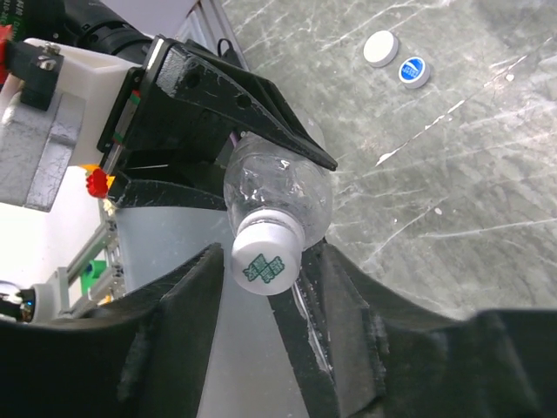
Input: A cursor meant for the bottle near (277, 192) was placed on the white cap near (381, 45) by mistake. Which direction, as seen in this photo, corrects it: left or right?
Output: left
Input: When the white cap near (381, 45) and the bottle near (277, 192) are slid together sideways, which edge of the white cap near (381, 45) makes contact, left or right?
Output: left
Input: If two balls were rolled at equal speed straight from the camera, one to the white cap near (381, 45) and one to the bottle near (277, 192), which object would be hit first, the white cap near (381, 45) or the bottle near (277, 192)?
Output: the bottle
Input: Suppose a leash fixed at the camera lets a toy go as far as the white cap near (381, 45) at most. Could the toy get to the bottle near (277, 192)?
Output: yes
